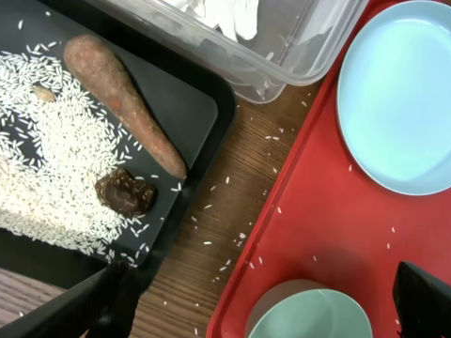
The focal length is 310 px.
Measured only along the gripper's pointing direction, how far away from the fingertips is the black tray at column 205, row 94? Approx. 19.2 cm.
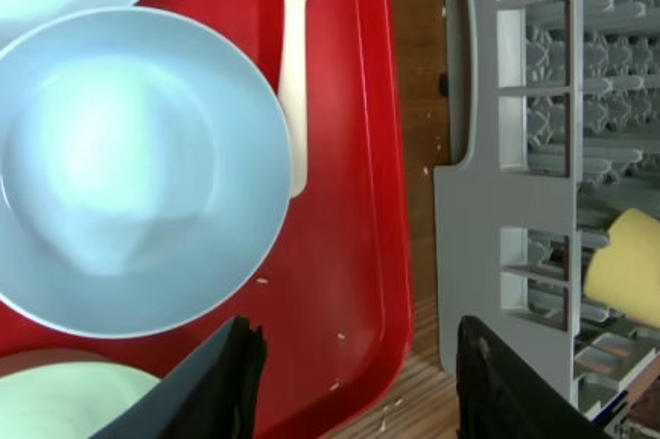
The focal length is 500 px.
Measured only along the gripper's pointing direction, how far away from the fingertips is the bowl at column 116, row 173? Approx. 11.7 cm.
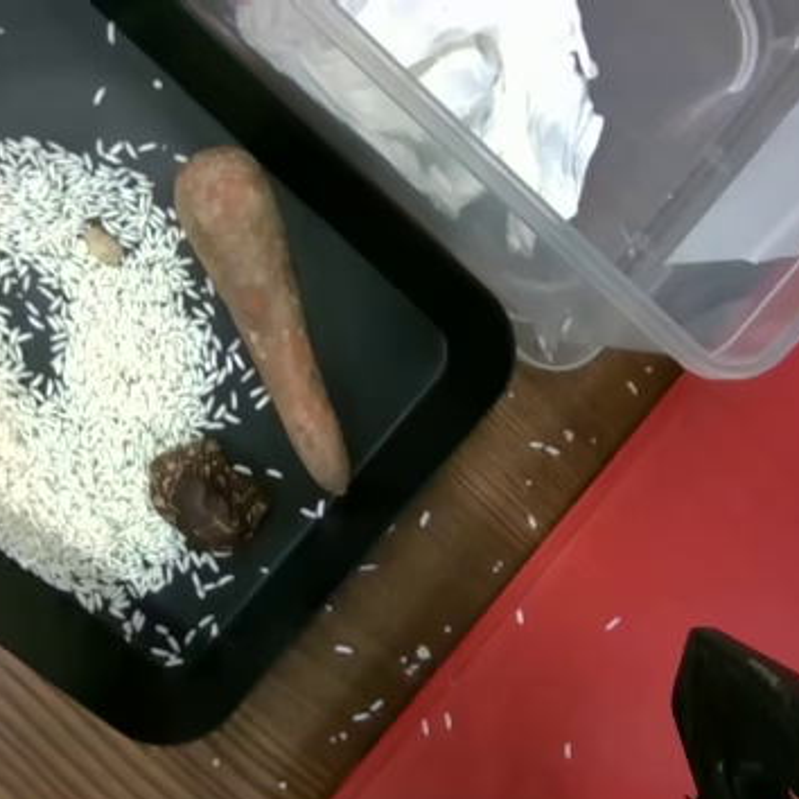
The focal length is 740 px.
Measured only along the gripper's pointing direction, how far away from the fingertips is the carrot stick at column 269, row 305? Approx. 16.2 cm.
